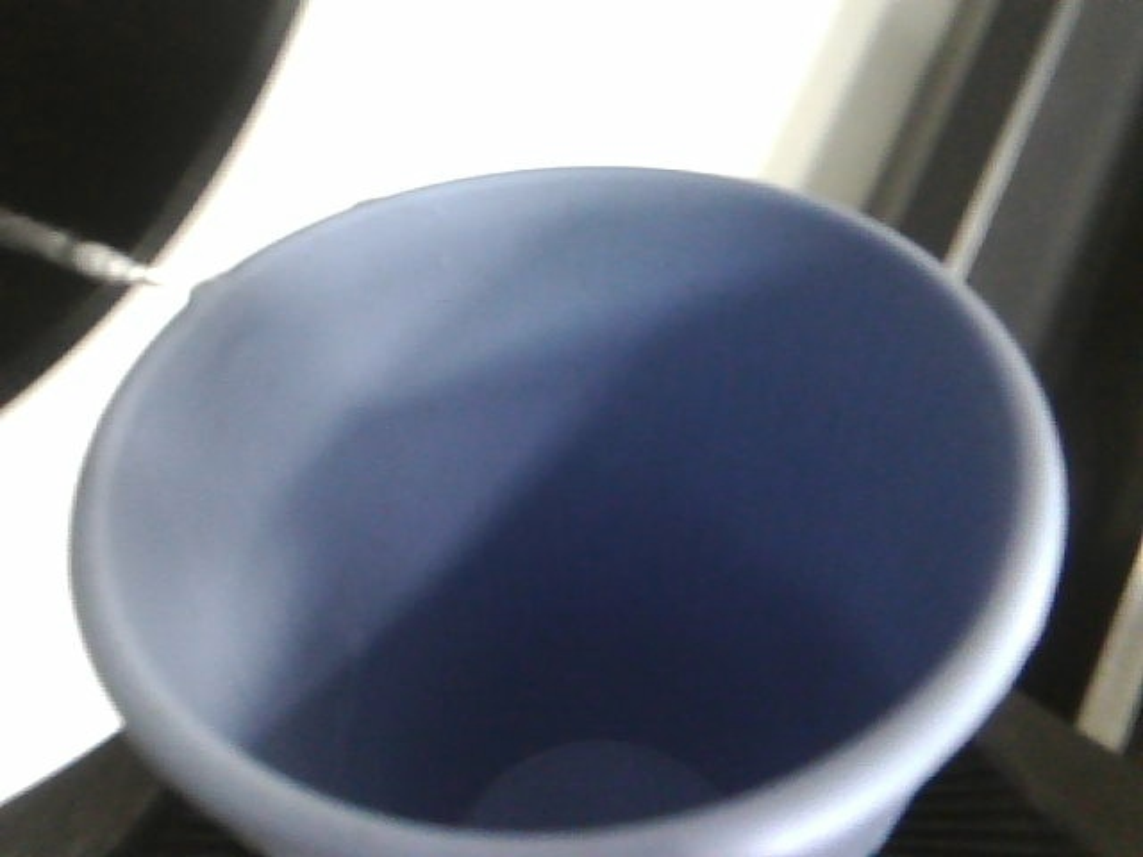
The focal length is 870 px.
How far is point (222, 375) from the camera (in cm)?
9.5
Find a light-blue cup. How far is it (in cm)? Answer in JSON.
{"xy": [549, 513], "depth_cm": 14.1}
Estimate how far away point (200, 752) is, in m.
0.058
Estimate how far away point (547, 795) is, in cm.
15.7
